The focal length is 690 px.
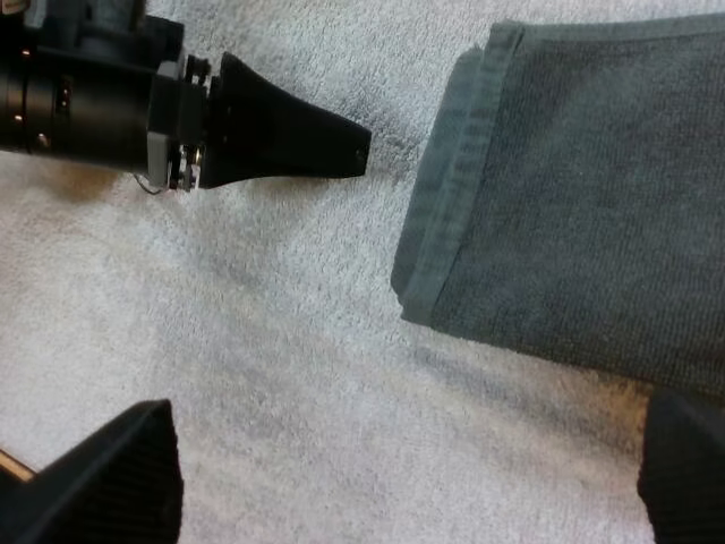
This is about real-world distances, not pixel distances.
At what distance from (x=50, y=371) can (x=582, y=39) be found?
0.376 m

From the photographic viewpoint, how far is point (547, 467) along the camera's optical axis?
30.9cm

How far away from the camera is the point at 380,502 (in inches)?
13.46

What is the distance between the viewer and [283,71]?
1.321 ft

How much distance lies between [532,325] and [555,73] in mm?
118

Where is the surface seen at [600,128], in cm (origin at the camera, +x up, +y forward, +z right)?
(6.7, 30.1, 10.0)

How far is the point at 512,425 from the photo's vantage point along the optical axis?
1.043 ft

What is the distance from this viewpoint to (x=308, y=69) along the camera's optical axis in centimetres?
39.5

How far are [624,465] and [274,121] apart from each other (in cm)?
21.0

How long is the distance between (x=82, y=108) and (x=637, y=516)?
281 millimetres

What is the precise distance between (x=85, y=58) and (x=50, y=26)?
0.019 m

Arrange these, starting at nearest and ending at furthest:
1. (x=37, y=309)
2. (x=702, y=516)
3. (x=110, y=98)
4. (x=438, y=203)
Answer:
(x=702, y=516)
(x=110, y=98)
(x=438, y=203)
(x=37, y=309)

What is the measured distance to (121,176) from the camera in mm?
449

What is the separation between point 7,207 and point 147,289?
5.88 inches

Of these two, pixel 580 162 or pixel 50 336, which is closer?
pixel 580 162

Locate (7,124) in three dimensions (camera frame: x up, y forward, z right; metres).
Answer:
(0.063, 0.275, -0.144)

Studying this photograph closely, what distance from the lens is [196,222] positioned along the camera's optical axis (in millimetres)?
417

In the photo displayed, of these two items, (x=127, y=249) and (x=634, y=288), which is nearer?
(x=634, y=288)

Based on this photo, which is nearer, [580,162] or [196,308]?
[580,162]

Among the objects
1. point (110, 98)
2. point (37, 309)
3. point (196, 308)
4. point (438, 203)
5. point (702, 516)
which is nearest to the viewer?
point (702, 516)

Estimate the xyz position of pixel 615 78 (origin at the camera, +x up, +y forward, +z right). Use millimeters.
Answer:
(90, 306, 108)

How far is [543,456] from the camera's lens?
310mm

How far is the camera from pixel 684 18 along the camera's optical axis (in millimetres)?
305
